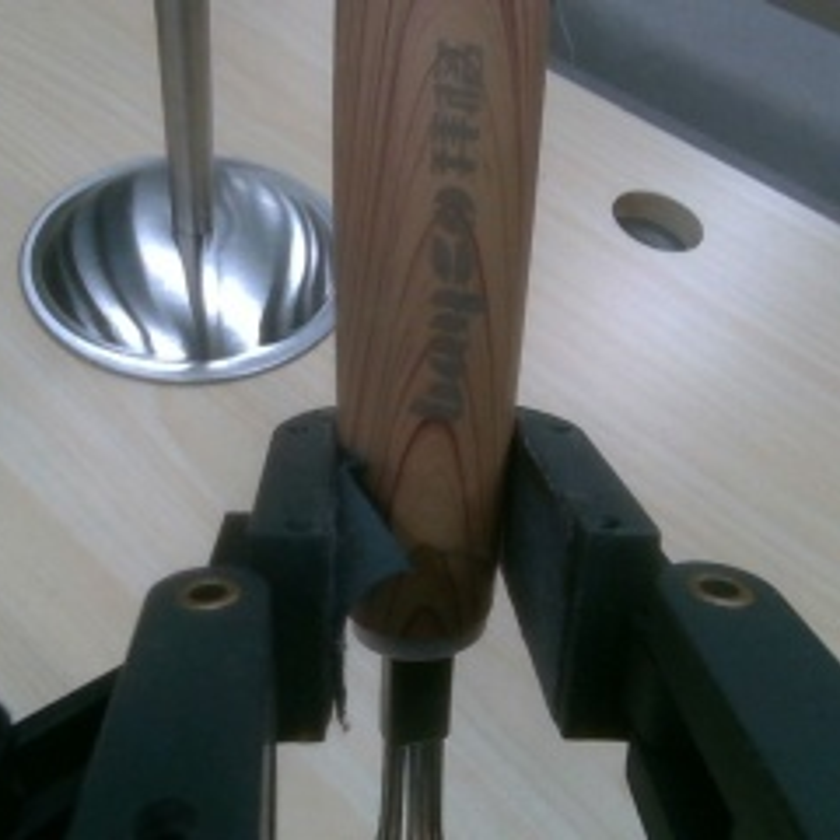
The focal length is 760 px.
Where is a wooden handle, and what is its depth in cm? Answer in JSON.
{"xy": [439, 78], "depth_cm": 7.9}
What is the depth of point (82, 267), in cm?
32.3
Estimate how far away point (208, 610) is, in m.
0.068
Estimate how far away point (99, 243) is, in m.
0.331
